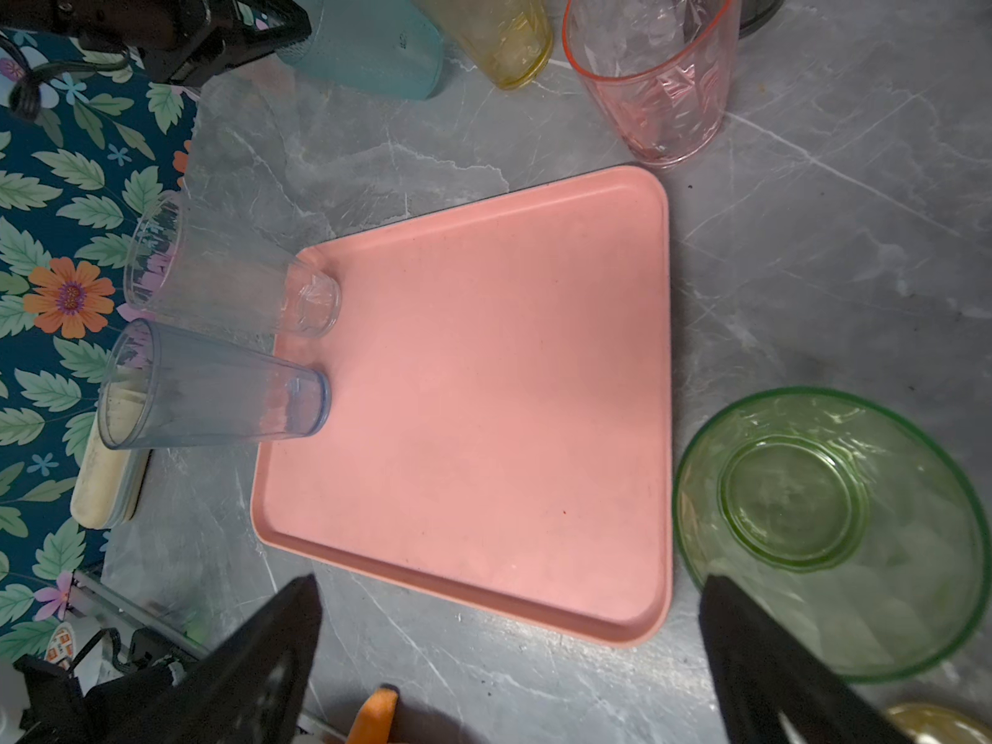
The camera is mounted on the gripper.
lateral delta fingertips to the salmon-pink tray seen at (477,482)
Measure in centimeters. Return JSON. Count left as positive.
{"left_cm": 1.6}

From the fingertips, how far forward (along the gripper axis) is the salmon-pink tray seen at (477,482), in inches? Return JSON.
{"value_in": 6.6}

